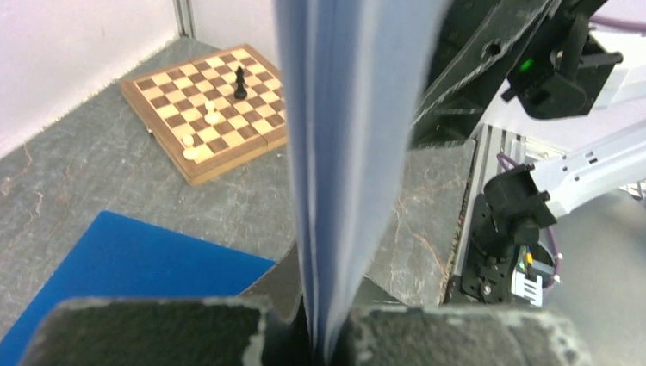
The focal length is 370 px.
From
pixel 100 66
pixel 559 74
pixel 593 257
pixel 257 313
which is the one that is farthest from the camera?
pixel 100 66

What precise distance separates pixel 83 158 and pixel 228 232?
0.928ft

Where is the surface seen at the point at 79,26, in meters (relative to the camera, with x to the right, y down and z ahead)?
(-0.430, -0.277, 0.654)

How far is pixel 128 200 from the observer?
56.3cm

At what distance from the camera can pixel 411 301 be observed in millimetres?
514

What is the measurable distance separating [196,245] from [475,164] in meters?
0.515

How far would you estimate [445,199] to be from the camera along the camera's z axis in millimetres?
642

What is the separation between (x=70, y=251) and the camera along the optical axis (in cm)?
50.1

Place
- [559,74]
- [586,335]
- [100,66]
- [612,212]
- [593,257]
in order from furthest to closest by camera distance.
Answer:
1. [100,66]
2. [612,212]
3. [593,257]
4. [586,335]
5. [559,74]

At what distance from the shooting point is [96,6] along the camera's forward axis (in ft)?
2.195

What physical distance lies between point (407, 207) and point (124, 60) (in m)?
0.644

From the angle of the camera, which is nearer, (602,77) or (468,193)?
(602,77)

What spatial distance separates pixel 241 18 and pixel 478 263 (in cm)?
69.5

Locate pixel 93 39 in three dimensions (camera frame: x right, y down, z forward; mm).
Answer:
(-426, -267, 687)

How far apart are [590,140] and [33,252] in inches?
37.47

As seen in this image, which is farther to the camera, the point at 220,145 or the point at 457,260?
the point at 220,145

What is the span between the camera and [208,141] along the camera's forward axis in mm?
626

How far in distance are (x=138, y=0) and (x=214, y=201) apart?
0.482 meters

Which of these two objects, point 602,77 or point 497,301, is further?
point 497,301

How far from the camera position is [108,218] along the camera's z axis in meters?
0.540

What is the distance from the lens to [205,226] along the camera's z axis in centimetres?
55.2

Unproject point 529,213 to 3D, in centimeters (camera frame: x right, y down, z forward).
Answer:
(26.0, 3.8, 46.7)

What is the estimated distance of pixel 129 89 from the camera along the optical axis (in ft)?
2.275
